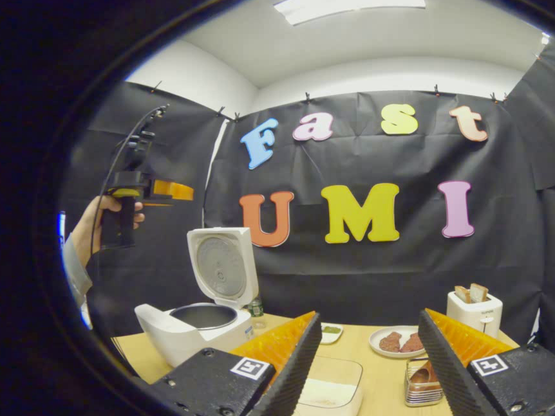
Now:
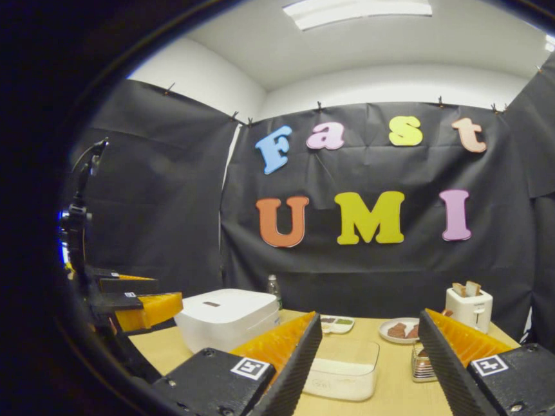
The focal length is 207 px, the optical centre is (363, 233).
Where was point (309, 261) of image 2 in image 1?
[296, 262]
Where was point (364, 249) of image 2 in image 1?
[356, 248]
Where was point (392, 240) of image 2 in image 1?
[386, 238]
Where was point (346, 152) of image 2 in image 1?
[335, 143]
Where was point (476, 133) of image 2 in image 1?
[476, 121]
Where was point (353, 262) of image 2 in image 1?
[344, 263]
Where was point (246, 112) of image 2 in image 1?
[234, 108]
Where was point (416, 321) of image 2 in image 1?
[413, 329]
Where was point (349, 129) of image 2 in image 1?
[339, 119]
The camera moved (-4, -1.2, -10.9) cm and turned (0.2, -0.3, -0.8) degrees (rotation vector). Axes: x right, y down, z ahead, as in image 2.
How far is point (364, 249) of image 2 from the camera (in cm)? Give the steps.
In image 1: (356, 248)
Lens distortion: small
Corrected for the turn = (356, 248) rotated by (-0.2, 0.3, 0.8) degrees = (357, 249)
Disparity in x = 357 - 364 = -7 px, too small to triangulate
Depth: about 108.7 cm
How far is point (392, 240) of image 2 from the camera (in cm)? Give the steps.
In image 1: (386, 238)
Lens distortion: small
Corrected for the turn = (386, 238) rotated by (-0.2, 0.3, 0.8) degrees = (387, 239)
Disparity in x = 387 - 392 = -5 px, too small to triangulate
Depth: about 107.0 cm
